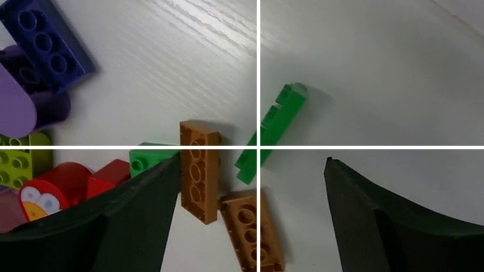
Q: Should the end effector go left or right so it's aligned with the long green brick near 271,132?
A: The long green brick near 271,132? right.
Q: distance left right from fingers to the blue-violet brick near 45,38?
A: Maybe 139 mm left.
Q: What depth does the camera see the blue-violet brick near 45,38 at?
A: Roughly 212 mm.
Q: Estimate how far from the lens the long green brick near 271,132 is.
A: 183 mm.
